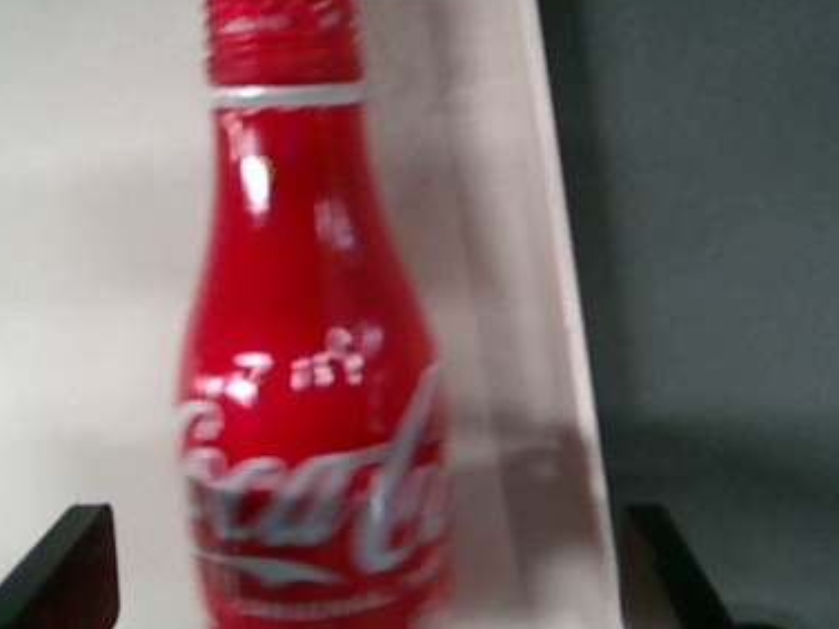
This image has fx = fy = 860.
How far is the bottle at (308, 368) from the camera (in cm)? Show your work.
Physical size ~ 4.4 cm
Edges: (183, 368), (435, 368)
Size in the image = 435 - 183 = 252 px
Depth = focal length * physical size / size in the image = 860 * 4.4 / 252 = 15.0 cm
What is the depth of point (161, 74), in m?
0.188
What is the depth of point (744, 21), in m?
0.160
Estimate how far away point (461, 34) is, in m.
0.171
